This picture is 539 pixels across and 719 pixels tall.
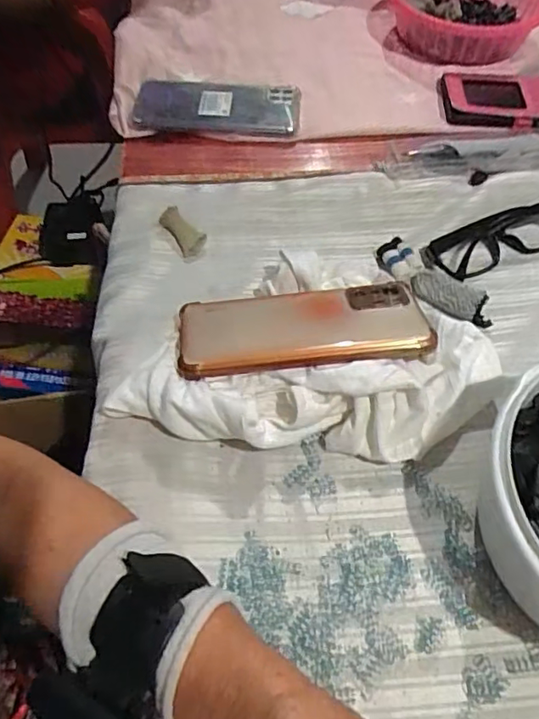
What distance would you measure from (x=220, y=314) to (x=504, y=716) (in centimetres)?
28.2

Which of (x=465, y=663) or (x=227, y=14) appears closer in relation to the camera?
(x=465, y=663)

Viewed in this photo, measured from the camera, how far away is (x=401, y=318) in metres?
0.364

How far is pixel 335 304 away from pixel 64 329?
0.490 m

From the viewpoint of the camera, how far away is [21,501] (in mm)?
283

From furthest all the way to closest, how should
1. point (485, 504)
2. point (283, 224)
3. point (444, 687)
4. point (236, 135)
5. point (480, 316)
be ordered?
1. point (236, 135)
2. point (283, 224)
3. point (480, 316)
4. point (485, 504)
5. point (444, 687)

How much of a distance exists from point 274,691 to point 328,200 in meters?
0.383

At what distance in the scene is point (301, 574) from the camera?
31.6 cm

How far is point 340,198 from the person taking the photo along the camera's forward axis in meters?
0.490

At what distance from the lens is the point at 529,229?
46.7 centimetres

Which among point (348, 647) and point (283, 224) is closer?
point (348, 647)

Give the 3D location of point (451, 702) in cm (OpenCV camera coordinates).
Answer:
(9.2, 17.3, 28.3)

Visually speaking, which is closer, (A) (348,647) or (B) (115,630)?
(B) (115,630)

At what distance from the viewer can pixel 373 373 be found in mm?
344

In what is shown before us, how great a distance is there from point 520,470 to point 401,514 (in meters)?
0.084

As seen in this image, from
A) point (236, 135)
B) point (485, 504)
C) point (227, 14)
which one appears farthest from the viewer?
point (227, 14)

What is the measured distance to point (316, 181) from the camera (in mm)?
506

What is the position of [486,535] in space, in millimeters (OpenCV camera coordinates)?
(126, 102, 325)

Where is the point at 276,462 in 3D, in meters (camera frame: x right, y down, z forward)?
(0.004, 0.065, 0.354)

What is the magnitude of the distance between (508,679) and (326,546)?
111 mm

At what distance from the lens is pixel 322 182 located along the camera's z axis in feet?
1.659

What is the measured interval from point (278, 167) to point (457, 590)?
402mm

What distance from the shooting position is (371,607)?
30.7cm
